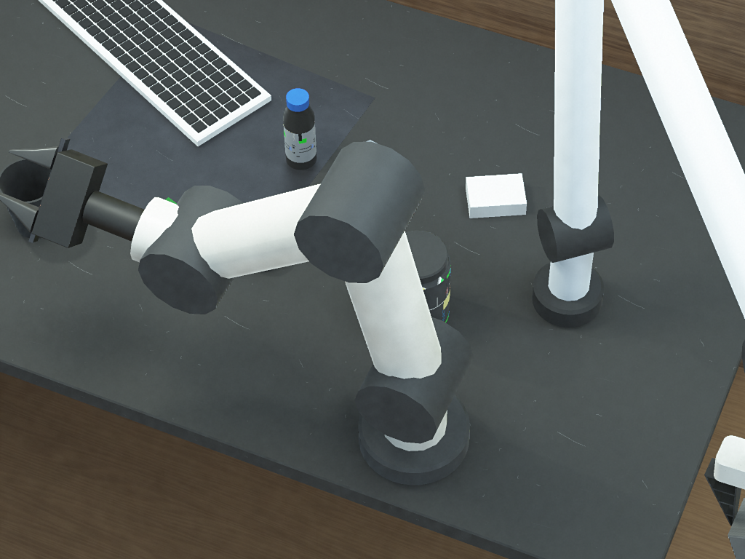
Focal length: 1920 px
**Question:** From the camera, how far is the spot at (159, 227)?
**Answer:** around 2.21 m

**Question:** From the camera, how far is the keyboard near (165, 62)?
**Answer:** around 2.71 m

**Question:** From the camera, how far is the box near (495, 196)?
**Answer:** around 2.55 m

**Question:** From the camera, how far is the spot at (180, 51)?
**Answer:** around 2.73 m

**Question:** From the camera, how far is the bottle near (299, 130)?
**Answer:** around 2.55 m

